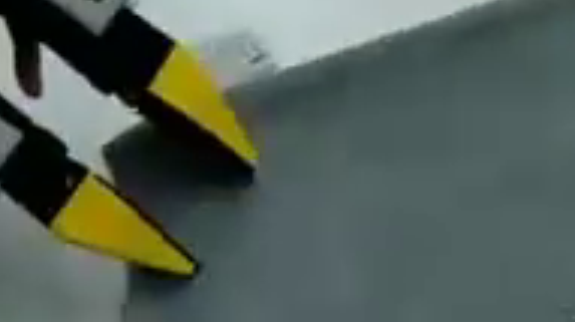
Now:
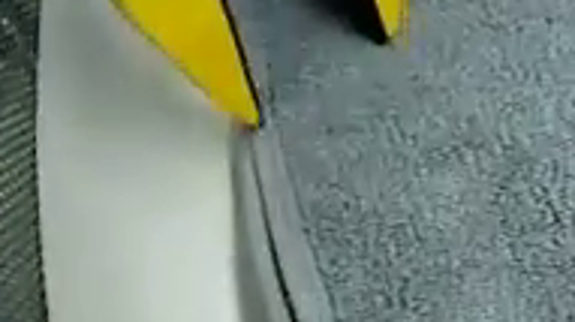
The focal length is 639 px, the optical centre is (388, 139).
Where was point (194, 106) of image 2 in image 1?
out of view
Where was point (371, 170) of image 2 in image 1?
out of view
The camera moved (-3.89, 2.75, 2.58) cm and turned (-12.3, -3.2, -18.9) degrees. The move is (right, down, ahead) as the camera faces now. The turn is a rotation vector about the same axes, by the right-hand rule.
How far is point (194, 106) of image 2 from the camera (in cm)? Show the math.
Same point in image 1: out of view, so can't triangulate
Depth ≈ 17.5 cm
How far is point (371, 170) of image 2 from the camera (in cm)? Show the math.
Same point in image 1: out of view, so can't triangulate
Depth ≈ 15.1 cm
